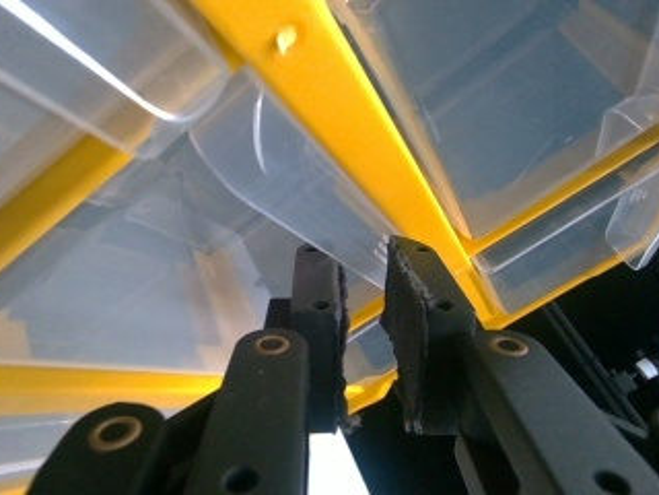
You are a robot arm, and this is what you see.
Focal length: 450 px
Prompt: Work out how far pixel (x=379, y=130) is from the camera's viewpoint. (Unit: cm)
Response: Around 7.7cm.

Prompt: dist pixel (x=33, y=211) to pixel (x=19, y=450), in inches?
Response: Around 3.2in.

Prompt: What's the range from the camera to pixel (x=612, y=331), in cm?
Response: Around 137.3cm.

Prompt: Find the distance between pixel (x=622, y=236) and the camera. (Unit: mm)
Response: Around 223mm.

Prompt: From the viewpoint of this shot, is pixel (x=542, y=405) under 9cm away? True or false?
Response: True.

